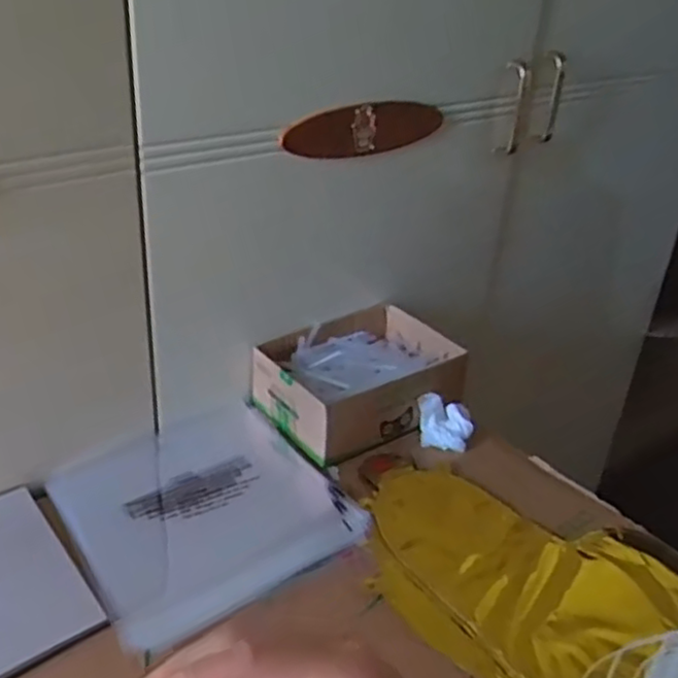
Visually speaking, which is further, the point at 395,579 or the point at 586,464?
the point at 586,464

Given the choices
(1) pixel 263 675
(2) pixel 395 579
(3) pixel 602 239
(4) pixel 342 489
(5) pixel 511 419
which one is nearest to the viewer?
(1) pixel 263 675

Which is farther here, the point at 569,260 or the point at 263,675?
the point at 569,260

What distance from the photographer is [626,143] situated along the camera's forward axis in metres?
1.303

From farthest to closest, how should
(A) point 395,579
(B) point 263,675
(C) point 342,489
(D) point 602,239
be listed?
(D) point 602,239 → (C) point 342,489 → (A) point 395,579 → (B) point 263,675

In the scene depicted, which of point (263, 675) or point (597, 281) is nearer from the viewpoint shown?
point (263, 675)

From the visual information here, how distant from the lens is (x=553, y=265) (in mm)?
1501

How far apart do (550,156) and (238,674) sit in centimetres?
139.0

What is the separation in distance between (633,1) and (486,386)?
2.543 ft

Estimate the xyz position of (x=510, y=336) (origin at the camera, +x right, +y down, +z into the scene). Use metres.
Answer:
(0.294, -0.005, 1.230)

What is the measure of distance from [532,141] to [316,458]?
0.490 meters

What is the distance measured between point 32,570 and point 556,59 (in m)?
0.770

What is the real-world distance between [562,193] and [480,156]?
63.7 centimetres

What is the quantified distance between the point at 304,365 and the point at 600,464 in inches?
32.32

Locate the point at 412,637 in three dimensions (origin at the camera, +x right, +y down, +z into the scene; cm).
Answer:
(5.3, 21.4, 52.5)

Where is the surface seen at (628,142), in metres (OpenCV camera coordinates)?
(0.530, -0.360, 1.299)

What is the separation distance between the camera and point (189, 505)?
0.617 m

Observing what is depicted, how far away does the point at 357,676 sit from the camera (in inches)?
8.95

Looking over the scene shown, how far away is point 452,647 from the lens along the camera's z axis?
518 millimetres

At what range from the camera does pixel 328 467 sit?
663 millimetres

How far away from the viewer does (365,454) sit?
28.19 inches

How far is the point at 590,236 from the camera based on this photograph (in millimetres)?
1412

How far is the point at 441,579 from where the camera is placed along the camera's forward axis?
567 mm
